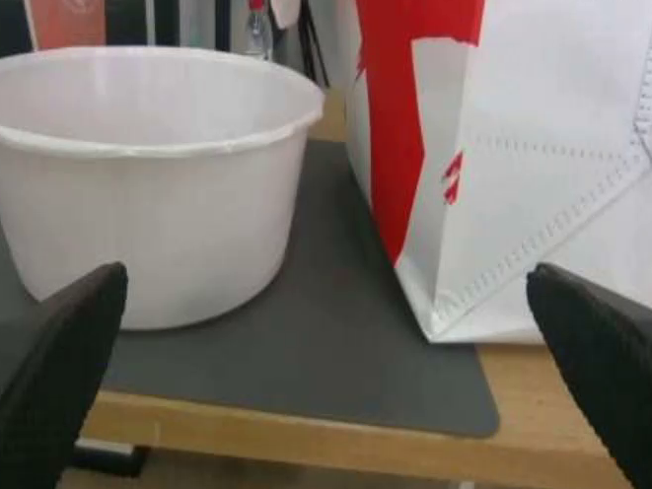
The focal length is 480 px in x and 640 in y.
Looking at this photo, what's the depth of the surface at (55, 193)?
About 22.2 centimetres.
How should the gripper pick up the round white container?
Gently pinch its rim.
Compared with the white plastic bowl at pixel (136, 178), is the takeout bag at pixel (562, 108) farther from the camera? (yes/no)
Yes.
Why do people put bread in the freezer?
To keep it fresh longer.
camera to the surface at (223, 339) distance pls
About 26.9 centimetres.
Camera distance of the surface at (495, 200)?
About 26.3 centimetres.
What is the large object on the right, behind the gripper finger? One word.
Bag
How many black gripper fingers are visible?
There are two black gripper fingers.
